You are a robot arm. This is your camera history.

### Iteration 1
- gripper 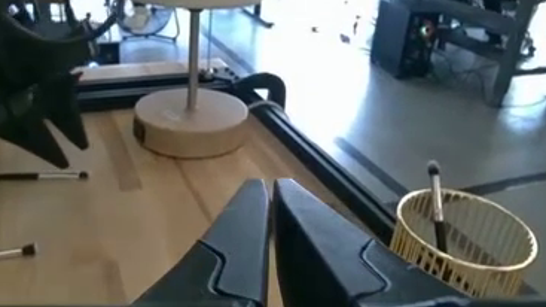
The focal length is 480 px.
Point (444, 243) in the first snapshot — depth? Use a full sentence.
Along the camera's viewing axis, point (444, 243) in the first snapshot is 1.0 feet out.
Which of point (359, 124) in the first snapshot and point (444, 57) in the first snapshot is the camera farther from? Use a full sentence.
Of point (359, 124) in the first snapshot and point (444, 57) in the first snapshot, the one farther from the camera is point (444, 57) in the first snapshot.

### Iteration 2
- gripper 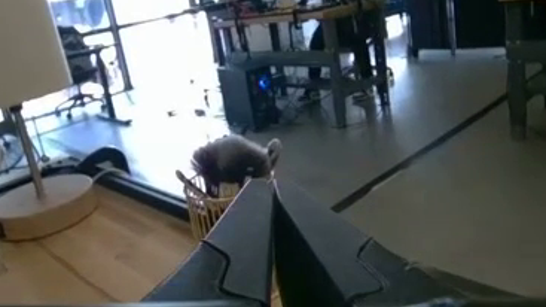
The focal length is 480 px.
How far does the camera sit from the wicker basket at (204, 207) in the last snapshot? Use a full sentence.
The distance between the lens and the wicker basket at (204, 207) in the last snapshot is 1.3 feet.
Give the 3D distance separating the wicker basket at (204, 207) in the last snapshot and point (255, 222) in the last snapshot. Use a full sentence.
The distance of the wicker basket at (204, 207) in the last snapshot from point (255, 222) in the last snapshot is about 1.1 feet.
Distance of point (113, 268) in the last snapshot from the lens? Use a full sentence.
The range from the camera to point (113, 268) in the last snapshot is 1.6 feet.
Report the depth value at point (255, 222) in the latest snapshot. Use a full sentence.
The z-distance from the camera to point (255, 222) in the latest snapshot is 0.3 feet.
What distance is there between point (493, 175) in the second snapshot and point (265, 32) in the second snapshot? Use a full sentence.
Point (493, 175) in the second snapshot and point (265, 32) in the second snapshot are 7.7 feet apart.
